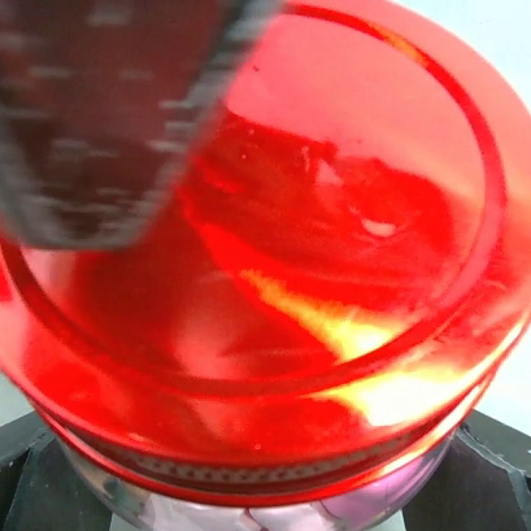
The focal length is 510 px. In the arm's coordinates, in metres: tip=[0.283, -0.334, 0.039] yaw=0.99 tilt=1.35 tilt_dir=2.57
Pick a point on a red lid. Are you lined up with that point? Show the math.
Red lid: pixel (260, 248)
Where the gripper would land, going straight down: (256, 377)
Offset right in the image ≈ 0.008 m
Offset up in the image ≈ -0.021 m (measured parallel to the ground, though from here the point appears above the landing spot)
Image right, in the arm's axes = (cos(yaw), sin(yaw)) = (cos(0.99), sin(0.99)) = (0.549, 0.836)
Image up, in the arm's axes = (-sin(yaw), cos(yaw)) = (-0.836, 0.549)
Move = offset right × image right + offset up × image up = 0.008 × (0.549, 0.836) + (-0.021) × (-0.836, 0.549) = (0.022, -0.005) m
Goal = tip + move = (0.283, -0.334) + (0.022, -0.005) = (0.305, -0.339) m
Length of the move = √(0.022² + (-0.005)²) = 0.023 m
Lined up (within 0.02 m)? 0.023 ≥ 0.02, so no
